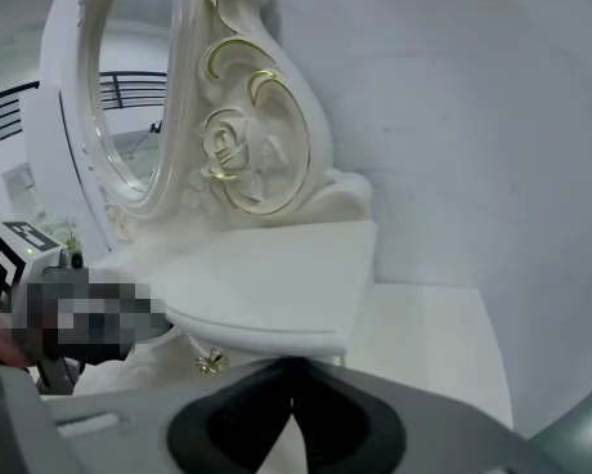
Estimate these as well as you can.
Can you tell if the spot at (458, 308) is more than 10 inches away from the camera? no
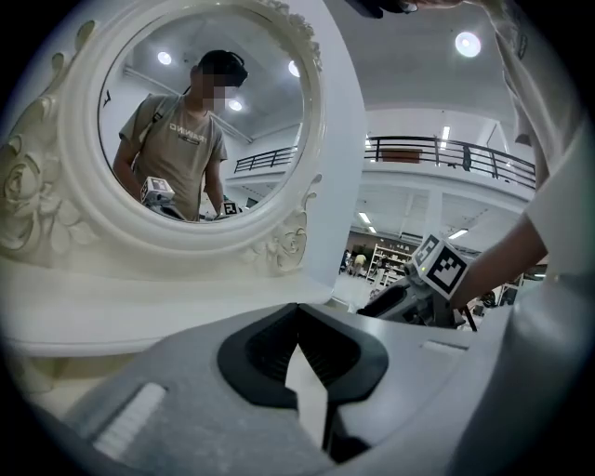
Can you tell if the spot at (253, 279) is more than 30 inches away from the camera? no
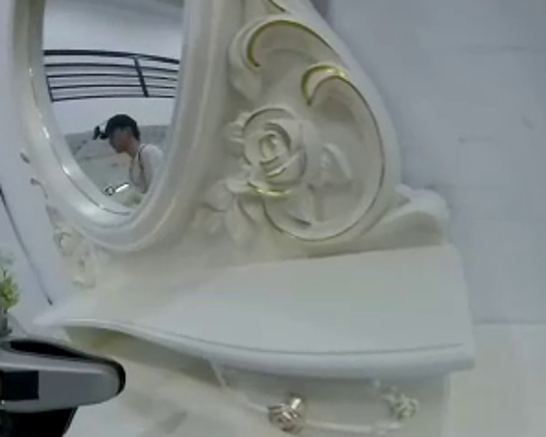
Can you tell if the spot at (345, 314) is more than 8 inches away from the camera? no
